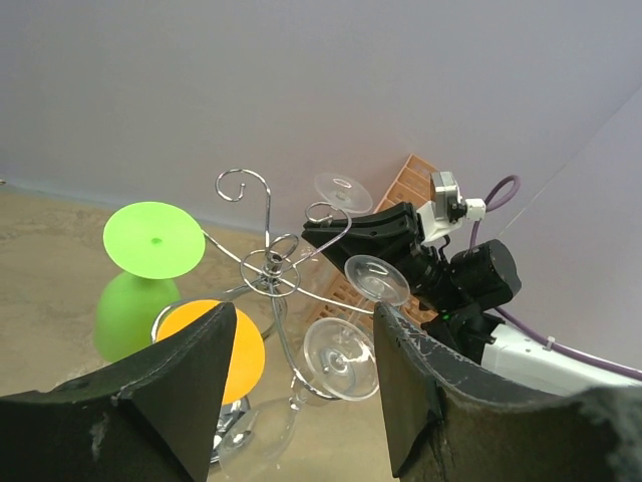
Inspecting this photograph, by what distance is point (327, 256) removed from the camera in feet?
1.497

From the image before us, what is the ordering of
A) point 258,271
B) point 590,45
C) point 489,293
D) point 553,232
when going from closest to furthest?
point 258,271, point 489,293, point 590,45, point 553,232

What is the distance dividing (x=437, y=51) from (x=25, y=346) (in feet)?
2.595

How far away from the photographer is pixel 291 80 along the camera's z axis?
67.6cm

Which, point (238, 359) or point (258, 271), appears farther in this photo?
point (258, 271)

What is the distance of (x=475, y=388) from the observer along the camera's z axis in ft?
0.236

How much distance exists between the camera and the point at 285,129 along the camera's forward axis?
738mm

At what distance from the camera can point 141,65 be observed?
24.13 inches

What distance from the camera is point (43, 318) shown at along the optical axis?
0.558 m

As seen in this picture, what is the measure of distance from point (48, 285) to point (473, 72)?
816 mm

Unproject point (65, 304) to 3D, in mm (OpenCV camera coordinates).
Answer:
(-394, 91, 584)

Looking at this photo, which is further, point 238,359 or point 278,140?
point 278,140

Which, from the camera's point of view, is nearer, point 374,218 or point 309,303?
point 374,218

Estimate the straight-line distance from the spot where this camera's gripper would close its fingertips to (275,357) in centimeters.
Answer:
55.4

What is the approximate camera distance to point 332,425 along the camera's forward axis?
0.627m

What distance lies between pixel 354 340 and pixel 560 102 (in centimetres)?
78.0

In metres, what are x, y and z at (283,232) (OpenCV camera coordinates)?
(-0.101, -0.029, 0.928)

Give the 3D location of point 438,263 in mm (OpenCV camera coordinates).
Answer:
(127, 21, 440)

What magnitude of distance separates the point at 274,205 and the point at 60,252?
40.8 cm

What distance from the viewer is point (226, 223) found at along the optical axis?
33.86 inches

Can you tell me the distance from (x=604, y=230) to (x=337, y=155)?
60.1cm

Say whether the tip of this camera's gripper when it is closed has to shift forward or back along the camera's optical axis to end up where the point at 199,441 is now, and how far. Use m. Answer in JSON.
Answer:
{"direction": "back", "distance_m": 0.046}

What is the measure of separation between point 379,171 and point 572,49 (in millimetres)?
425

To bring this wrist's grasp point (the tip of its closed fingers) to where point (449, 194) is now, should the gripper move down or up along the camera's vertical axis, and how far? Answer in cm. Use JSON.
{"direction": "up", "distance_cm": 7.6}

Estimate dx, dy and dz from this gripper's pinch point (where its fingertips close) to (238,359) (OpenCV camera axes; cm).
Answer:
(-5.3, 5.5, 12.3)

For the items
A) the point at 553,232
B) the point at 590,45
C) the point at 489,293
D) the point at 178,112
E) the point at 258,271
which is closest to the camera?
the point at 258,271

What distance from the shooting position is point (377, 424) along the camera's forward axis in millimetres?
661
